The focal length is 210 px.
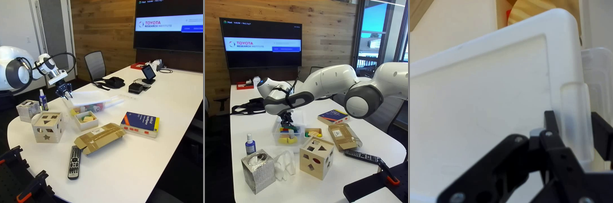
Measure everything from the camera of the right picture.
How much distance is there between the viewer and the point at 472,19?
16.33 inches

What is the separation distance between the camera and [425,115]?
0.862 ft

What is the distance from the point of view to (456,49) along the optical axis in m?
0.229

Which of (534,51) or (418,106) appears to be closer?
(534,51)

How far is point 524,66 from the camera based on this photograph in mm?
184

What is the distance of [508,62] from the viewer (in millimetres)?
193

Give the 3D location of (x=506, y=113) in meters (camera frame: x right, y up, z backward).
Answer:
(-0.005, -0.012, -0.196)

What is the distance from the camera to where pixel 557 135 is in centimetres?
12.4

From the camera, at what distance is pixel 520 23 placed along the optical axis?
0.185 meters

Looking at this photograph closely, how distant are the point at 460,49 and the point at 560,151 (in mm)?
167

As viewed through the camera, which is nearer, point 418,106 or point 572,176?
point 572,176

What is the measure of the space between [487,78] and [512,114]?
0.147 ft

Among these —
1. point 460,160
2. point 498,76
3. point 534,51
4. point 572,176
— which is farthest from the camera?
point 460,160

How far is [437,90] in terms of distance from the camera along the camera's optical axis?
249mm

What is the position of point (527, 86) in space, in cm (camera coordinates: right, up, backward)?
(1.4, 1.4, -18.3)

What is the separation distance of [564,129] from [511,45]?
9.0 cm

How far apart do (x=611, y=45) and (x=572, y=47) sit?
0.560ft

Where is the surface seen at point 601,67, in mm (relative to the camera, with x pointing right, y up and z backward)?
(88, 33, -195)

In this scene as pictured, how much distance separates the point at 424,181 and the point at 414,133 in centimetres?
6.0

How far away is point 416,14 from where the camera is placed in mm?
466

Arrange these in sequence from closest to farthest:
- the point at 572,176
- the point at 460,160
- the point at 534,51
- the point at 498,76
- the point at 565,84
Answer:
the point at 572,176 → the point at 565,84 → the point at 534,51 → the point at 498,76 → the point at 460,160

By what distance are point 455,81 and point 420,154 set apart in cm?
10.8

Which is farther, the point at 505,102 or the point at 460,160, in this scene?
the point at 460,160
